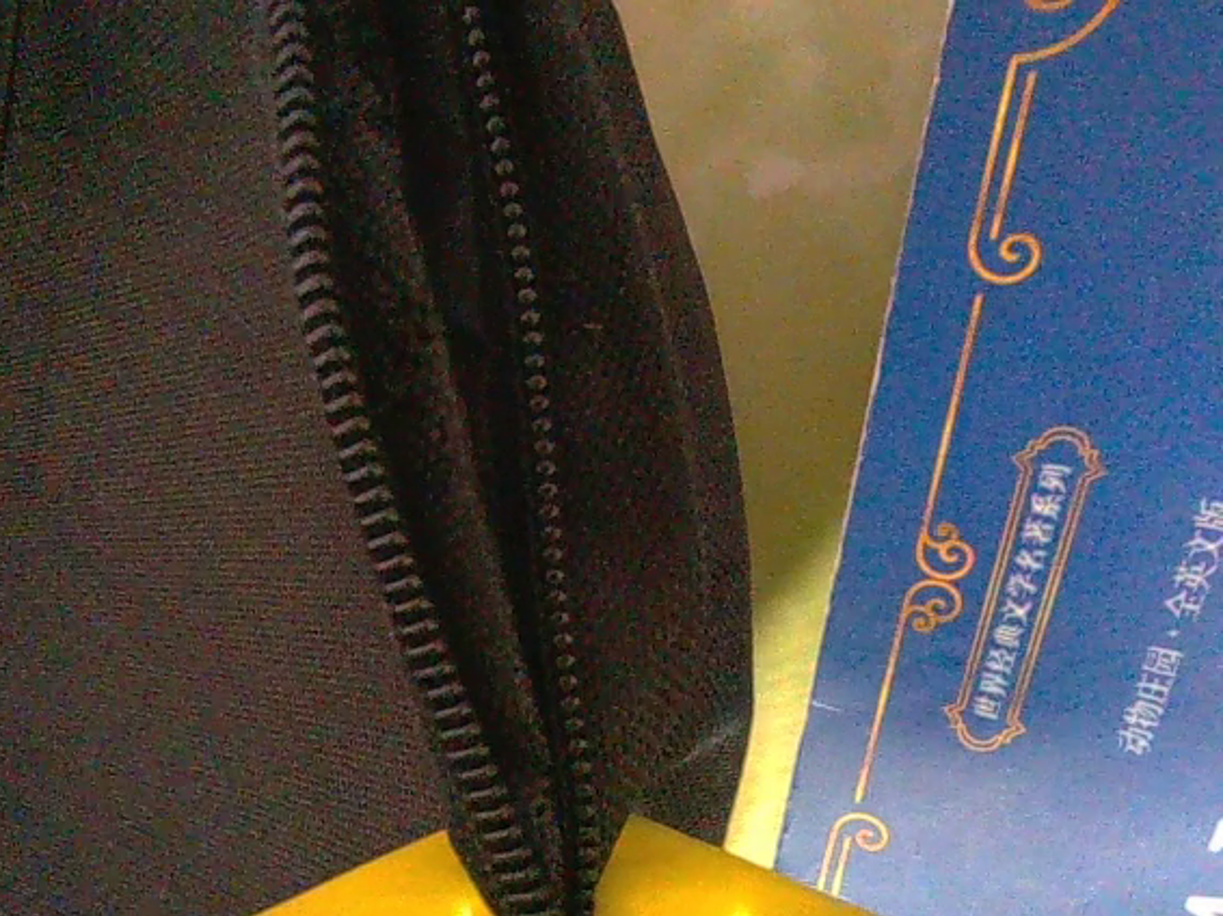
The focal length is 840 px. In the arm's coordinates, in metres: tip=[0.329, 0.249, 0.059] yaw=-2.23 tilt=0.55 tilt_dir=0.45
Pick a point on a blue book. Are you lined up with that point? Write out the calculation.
Blue book: at (1051, 541)
Spot straight below the gripper: (659, 734)
Offset right in the picture ≈ 0.045 m
Offset up in the picture ≈ 0.033 m
Picture right, in the arm's axes = (cos(yaw), sin(yaw)) = (cos(-2.23), sin(-2.23)) = (-0.612, -0.790)
Picture up, in the arm's axes = (-sin(yaw), cos(yaw)) = (0.790, -0.612)
Move = offset right × picture right + offset up × picture up = 0.045 × (-0.612, -0.790) + 0.033 × (0.790, -0.612) = (-0.001, -0.056) m
New position = tip + move = (0.329, 0.249) + (-0.001, -0.056) = (0.328, 0.193) m
Length of the move = √((-0.001)² + (-0.056)²) = 0.056 m
Lined up (within 0.02 m)? 0.056 ≥ 0.02, so no
